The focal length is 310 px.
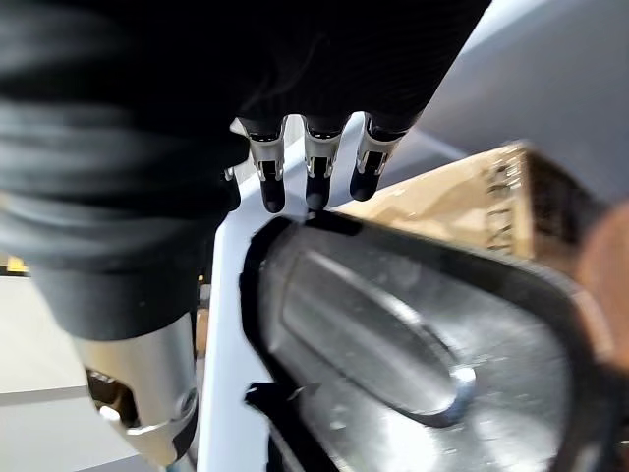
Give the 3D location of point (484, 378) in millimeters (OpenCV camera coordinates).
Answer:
(68, 47, 115)

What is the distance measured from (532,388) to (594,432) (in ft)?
0.059

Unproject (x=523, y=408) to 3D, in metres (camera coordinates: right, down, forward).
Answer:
(0.074, 0.052, 0.103)

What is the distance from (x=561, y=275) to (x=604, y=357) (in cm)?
4.7

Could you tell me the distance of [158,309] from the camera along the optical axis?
62mm

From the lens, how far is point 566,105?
0.597ft

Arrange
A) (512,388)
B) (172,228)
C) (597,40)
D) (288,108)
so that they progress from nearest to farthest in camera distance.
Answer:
(172,228), (288,108), (512,388), (597,40)

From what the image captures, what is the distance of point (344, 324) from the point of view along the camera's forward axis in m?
0.185

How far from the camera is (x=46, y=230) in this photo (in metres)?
0.049

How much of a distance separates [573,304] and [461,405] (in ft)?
0.178

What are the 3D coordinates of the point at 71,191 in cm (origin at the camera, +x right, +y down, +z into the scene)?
(-3.4, -0.9, 4.7)

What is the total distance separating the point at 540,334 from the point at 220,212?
10.9 centimetres

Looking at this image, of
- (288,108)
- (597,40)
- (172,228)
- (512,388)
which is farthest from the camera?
(597,40)

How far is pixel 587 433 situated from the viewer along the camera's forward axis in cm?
8.8

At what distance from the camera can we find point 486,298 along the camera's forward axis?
0.390 ft

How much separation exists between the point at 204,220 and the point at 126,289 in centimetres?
1.9

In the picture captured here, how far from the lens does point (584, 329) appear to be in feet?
0.308

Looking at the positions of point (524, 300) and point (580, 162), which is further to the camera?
point (580, 162)

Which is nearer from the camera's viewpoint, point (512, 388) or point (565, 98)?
point (512, 388)

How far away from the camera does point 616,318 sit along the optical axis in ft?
0.359

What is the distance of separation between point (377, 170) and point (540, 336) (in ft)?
0.289

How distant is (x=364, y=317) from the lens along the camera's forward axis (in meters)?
0.172

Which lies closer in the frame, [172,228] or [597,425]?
[172,228]
